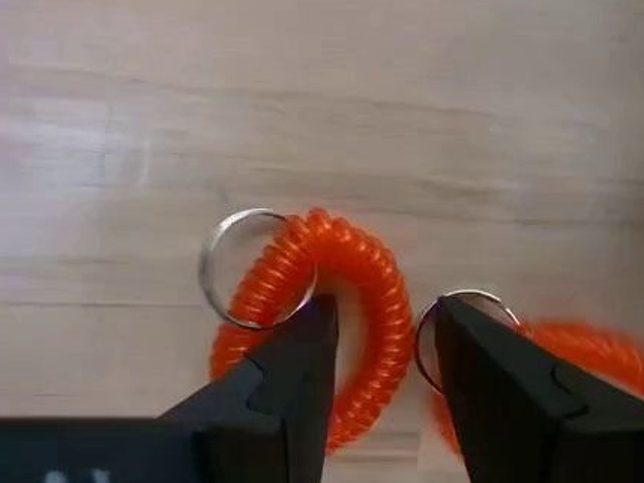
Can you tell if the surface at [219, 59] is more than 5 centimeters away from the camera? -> Yep
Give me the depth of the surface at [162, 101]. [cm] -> 9.6
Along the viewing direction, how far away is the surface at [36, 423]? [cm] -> 3.5
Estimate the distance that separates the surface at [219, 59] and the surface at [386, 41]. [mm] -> 32
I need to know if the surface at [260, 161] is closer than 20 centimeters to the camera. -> Yep
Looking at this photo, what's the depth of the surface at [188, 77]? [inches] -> 3.7
